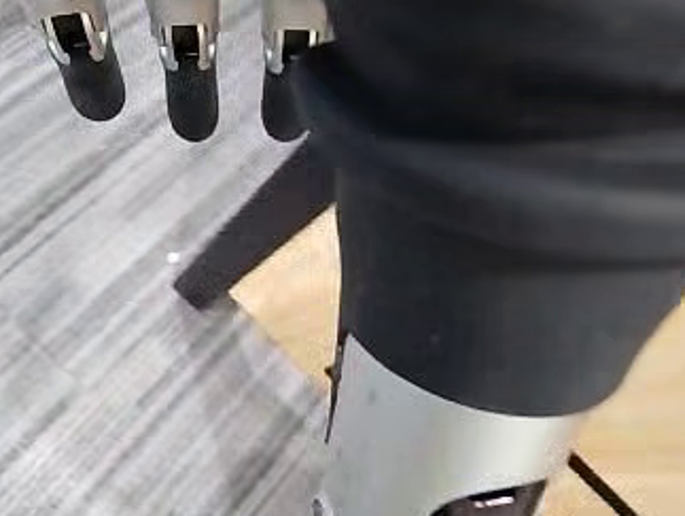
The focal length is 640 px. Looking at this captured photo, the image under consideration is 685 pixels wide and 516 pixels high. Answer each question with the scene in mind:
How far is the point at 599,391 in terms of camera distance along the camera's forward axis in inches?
3.24

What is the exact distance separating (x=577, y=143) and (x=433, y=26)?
0.017 meters

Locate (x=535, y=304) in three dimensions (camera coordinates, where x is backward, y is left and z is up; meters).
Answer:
(-0.072, -0.020, -0.005)

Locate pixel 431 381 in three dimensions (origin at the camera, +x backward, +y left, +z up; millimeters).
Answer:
(-83, -11, -16)

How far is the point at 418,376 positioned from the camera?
0.084m

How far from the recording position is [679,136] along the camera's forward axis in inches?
2.51

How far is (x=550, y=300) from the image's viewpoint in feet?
0.236

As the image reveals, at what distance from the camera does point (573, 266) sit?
6.8 cm

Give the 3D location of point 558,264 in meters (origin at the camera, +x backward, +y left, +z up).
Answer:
(-0.068, -0.021, -0.001)

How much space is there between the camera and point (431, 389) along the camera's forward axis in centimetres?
8.4

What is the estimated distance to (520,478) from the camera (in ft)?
0.296

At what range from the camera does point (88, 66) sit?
16.5 centimetres

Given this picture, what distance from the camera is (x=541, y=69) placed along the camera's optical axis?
2.29 inches

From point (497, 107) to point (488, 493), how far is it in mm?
55

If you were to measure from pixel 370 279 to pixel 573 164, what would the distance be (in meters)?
0.027
